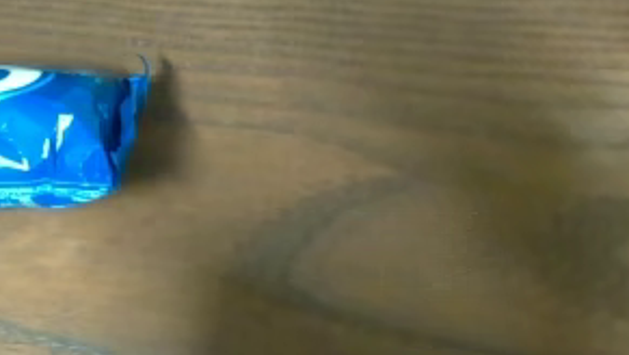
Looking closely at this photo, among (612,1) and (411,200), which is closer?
(411,200)

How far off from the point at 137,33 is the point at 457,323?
0.14 meters

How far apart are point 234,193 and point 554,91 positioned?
0.360ft

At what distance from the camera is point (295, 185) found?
8.67 inches

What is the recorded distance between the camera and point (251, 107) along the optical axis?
230mm

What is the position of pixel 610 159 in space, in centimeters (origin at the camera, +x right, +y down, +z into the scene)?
(9.1, -0.6, 23.2)

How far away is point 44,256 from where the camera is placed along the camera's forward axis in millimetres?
205

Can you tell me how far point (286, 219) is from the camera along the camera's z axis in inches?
8.49

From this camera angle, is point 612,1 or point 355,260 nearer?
point 355,260

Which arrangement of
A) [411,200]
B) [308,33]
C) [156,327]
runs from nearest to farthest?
[156,327]
[411,200]
[308,33]

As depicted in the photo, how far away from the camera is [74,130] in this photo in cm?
17.4

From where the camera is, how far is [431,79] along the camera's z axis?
0.783 ft

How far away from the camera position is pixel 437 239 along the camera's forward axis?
218 millimetres

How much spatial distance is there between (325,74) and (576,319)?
0.11 metres

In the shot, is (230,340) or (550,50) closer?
(230,340)

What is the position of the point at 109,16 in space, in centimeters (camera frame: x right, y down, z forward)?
(-7.2, -5.7, 23.9)

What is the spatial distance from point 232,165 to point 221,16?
57 millimetres

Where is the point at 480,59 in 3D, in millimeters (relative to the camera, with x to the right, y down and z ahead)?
(54, -39, 243)

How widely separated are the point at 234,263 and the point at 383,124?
0.07 metres

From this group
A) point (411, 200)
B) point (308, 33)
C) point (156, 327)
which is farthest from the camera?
point (308, 33)

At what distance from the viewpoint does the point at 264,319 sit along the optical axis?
0.668 feet

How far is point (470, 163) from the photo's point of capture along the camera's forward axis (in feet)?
0.75

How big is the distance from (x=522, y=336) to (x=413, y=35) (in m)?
0.10
